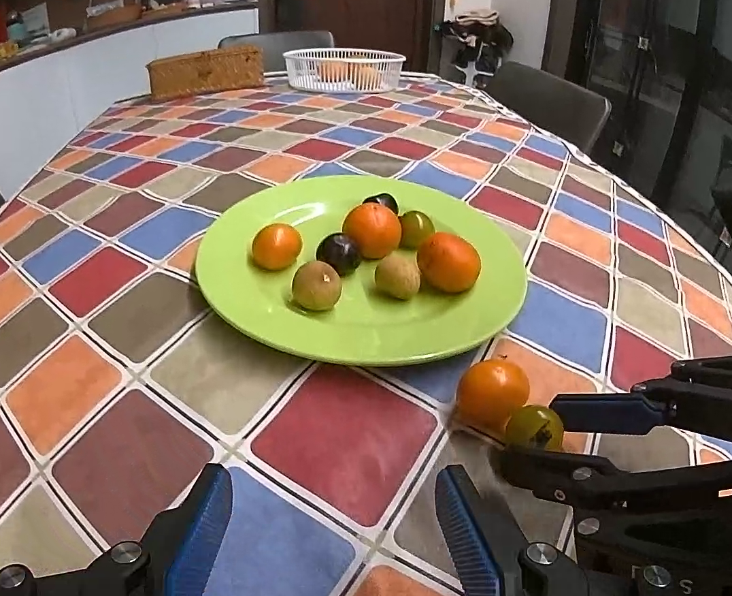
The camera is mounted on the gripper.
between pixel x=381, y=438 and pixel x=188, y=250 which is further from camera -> Pixel x=188, y=250.
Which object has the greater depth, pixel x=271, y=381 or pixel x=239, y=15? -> Pixel x=239, y=15.
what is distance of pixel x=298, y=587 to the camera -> About 12.9 centimetres.
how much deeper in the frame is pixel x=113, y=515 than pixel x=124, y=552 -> About 7.8 centimetres.
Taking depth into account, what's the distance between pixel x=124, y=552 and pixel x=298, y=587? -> About 9.2 centimetres.
